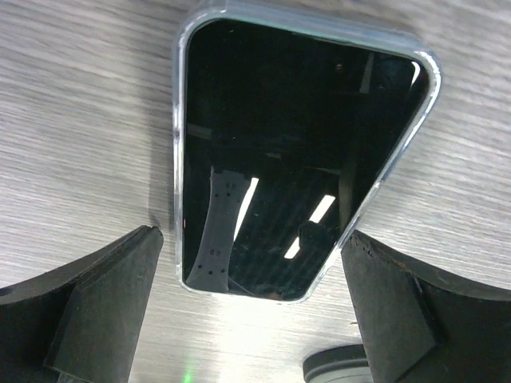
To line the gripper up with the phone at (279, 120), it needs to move 1.1 cm right.
